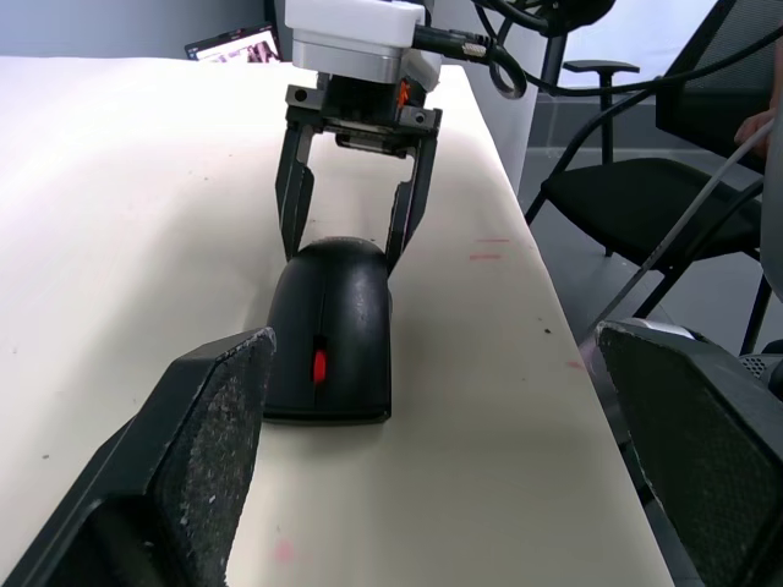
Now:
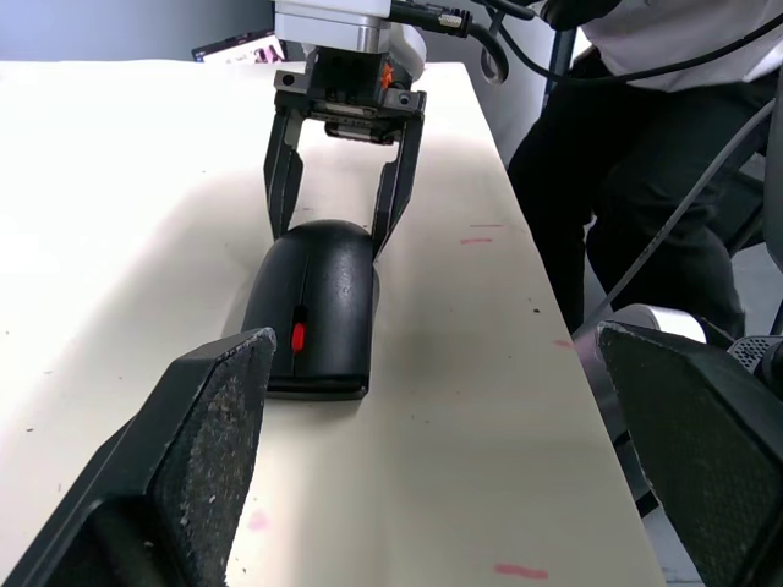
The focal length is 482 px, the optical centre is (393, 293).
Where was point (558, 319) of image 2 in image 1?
[569, 340]
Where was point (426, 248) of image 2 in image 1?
[435, 264]
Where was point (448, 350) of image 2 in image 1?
[463, 371]
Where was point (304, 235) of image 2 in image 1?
[318, 257]
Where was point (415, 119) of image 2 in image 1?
[430, 137]
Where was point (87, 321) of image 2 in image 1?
[93, 337]
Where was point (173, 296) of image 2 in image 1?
[180, 312]
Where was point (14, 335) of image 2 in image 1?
[17, 352]
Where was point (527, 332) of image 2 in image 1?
[541, 352]
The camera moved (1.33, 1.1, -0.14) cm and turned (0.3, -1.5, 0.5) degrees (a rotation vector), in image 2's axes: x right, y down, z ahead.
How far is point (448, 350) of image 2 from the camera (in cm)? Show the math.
Match in image 1: (463, 371)
Lens distortion: small
Corrected for the turn = (463, 371) rotated by (-0.3, 1.5, -0.5) degrees = (477, 373)
Parallax in x = 477 - 448 = 29 px
Pixels from centre = 477 - 393 = 84 px
Depth = (focal length · move right - pixels from centre · move ahead) / parallax = (482 · 1.33 - 84 · (-0.14)) / 29 = (641.06 - (-11.76)) / 29 = 652.82 / 29 = 22.5 cm
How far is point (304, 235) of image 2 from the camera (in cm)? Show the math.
Match in image 1: (318, 257)
Lens distortion: small
Corrected for the turn = (318, 257) rotated by (-0.3, 1.5, -0.5) degrees = (331, 260)
Parallax in x = 331 - 304 = 27 px
Pixels from centre = 331 - 393 = -62 px
Depth = (focal length · move right - pixels from centre · move ahead) / parallax = (482 · 1.33 - (-62) · (-0.14)) / 27 = (641.06 - 8.68) / 27 = 632.38 / 27 = 23.4 cm
